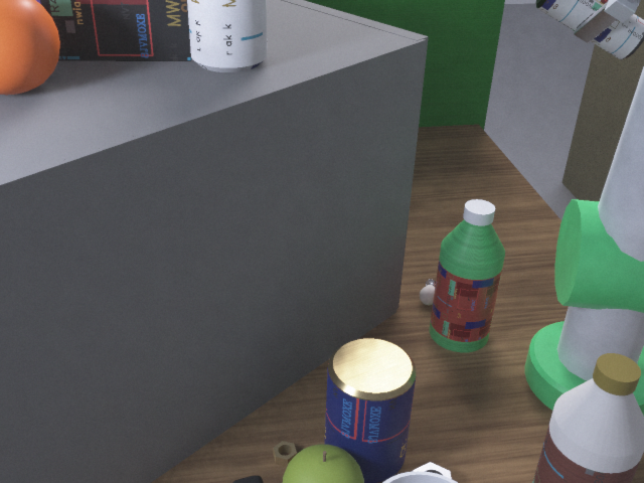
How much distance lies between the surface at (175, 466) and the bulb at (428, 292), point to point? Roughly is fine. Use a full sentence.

The distance separating the surface at (175, 466) and the bulb at (428, 292) is roughly 35 cm.

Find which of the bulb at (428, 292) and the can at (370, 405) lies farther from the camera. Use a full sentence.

For the bulb at (428, 292) versus the can at (370, 405), the deeper object is the bulb.

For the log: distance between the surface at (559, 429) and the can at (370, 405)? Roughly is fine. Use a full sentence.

Measured point to point, the surface at (559, 429) and the can at (370, 405) are 14 cm apart.

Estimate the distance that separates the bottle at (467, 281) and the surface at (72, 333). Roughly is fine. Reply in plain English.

Straight-line distance, the bottle at (467, 281) to the surface at (72, 333): 40 cm.

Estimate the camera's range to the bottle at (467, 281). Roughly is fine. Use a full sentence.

The range from the camera to the bottle at (467, 281) is 74 cm.

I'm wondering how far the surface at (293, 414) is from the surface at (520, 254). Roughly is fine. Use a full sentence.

The real-world distance between the surface at (520, 254) and the surface at (293, 414) is approximately 41 cm.

